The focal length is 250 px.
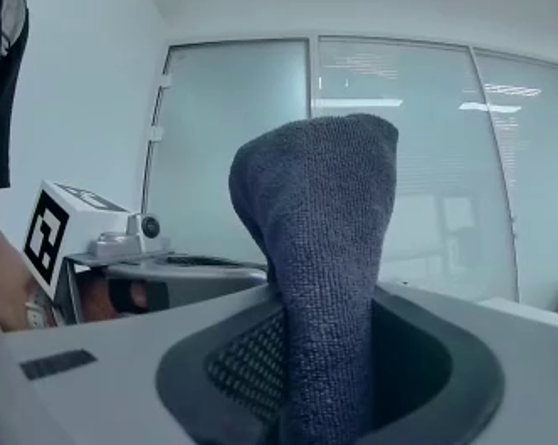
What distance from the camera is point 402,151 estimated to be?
3.888 ft

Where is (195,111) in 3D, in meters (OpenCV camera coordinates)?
(-0.481, -0.587, 1.317)

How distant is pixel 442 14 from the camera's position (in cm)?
112.2

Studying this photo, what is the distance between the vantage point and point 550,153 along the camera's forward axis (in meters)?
1.040

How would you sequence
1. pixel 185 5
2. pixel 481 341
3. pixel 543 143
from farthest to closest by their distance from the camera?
pixel 185 5 > pixel 543 143 > pixel 481 341

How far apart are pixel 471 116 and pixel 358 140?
1597mm

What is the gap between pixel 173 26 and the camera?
1.330 meters

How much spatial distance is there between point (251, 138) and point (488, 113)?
4.694 ft

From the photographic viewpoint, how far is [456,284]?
1145 millimetres

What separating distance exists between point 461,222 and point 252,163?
55.39 inches

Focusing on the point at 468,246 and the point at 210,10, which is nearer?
the point at 468,246

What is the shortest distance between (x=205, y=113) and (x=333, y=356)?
144.0 cm

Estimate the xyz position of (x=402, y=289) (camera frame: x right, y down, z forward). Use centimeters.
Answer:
(4.6, 2.8, 9.2)

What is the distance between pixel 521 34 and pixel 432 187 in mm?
1608

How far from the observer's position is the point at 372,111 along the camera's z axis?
3.960ft

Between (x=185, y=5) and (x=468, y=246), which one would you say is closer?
(x=468, y=246)

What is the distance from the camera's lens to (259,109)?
1268mm

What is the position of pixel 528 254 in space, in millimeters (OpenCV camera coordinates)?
(1388, 282, 1071)

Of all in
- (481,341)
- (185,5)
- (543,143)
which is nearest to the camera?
(481,341)

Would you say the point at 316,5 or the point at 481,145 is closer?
the point at 481,145

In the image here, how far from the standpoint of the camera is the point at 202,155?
1.307m

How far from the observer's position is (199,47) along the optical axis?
132.7 centimetres

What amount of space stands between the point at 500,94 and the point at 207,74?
1867 mm
